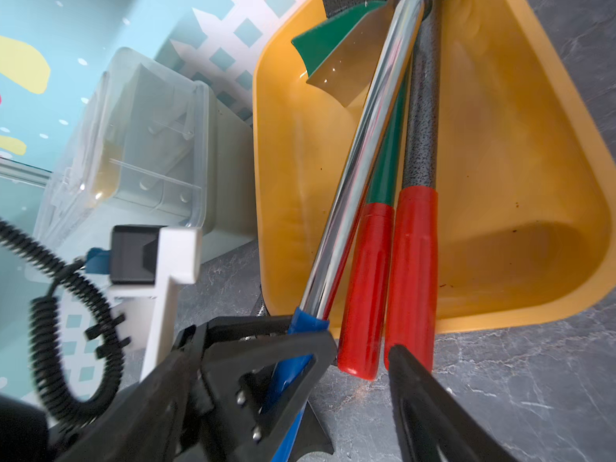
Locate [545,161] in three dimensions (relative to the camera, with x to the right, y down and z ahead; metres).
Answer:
(0.170, -0.047, 0.205)

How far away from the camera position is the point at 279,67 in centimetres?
36.3

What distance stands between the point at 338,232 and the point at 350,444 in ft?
0.675

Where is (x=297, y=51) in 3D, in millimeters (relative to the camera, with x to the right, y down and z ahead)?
(-16, -230, 356)

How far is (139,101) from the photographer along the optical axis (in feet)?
0.926

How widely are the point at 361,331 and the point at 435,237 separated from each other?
7.2 centimetres

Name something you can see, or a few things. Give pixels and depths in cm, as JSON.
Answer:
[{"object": "shaft", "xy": [362, 137], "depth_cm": 18.7}, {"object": "box", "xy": [525, 198], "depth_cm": 21.6}]

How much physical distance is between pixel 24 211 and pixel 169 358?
2.737 ft

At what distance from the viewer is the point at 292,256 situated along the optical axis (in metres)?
0.303

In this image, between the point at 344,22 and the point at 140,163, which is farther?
the point at 344,22

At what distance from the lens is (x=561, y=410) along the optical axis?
19.0 centimetres

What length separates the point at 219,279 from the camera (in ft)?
1.410

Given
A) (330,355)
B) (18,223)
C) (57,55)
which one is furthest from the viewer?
(18,223)

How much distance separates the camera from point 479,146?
9.48 inches

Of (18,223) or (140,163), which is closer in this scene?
(140,163)

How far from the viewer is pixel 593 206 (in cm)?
15.4

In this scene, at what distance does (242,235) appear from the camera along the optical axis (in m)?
0.357

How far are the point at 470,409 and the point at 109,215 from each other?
37.5 cm
